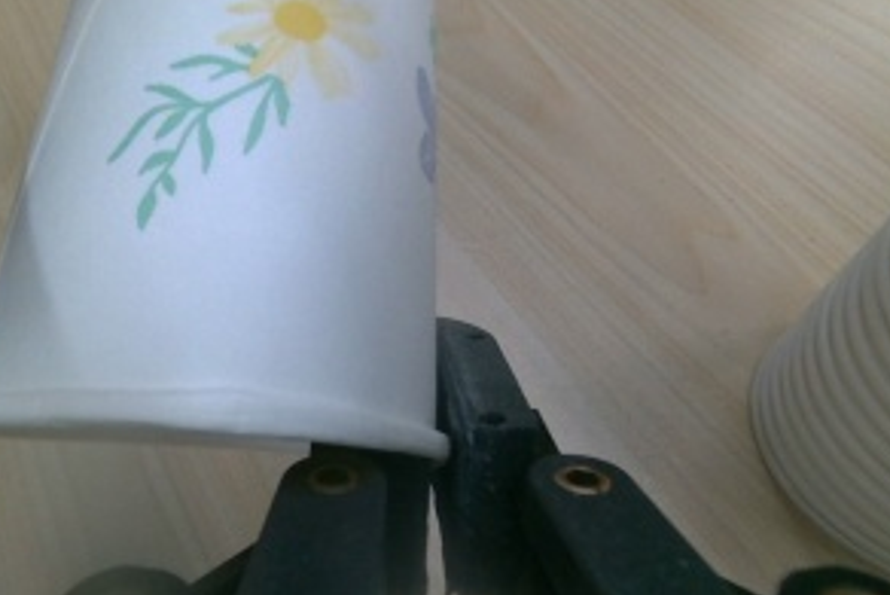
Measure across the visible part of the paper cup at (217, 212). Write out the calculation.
Real size ≈ 4.7 cm
Edges: (16, 212), (434, 212)
Apparent size = 434 − 16 = 418 px
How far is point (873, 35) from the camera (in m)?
0.23
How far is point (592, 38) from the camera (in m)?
0.25
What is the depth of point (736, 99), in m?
0.22
